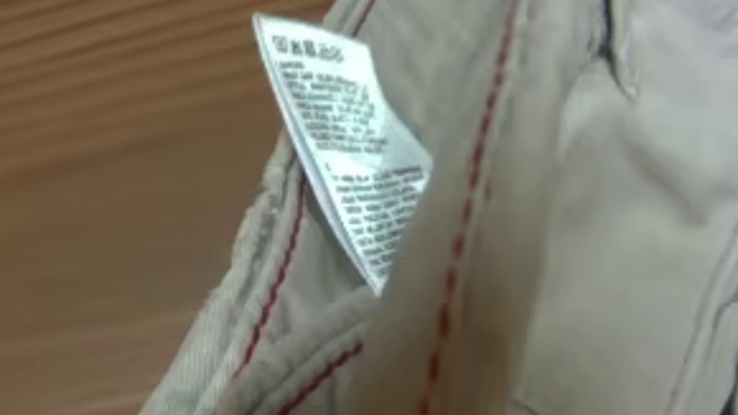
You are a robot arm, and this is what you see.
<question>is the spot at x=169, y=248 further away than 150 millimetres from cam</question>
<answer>yes</answer>
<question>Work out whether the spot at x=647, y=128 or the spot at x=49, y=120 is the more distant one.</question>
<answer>the spot at x=49, y=120</answer>
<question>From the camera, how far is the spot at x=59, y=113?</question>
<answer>approx. 263 millimetres</answer>
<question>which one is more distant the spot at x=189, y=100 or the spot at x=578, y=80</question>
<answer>the spot at x=189, y=100</answer>
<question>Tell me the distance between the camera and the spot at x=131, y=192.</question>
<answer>approx. 252 millimetres</answer>
